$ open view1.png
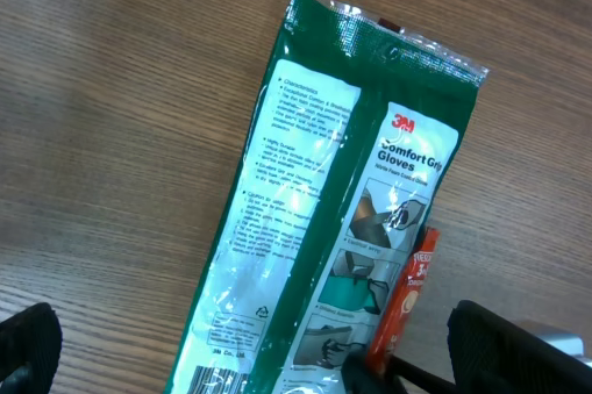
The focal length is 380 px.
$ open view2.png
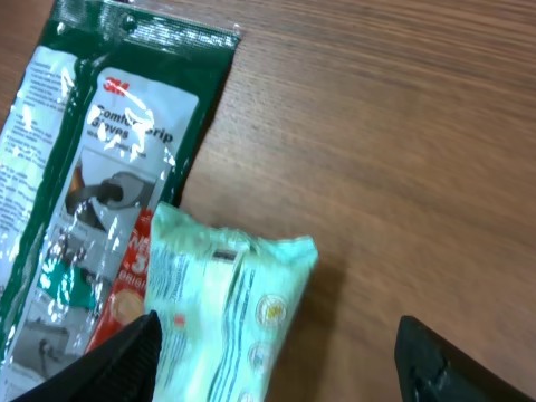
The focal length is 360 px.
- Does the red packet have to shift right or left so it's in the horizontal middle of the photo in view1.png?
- left
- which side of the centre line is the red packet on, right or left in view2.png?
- left
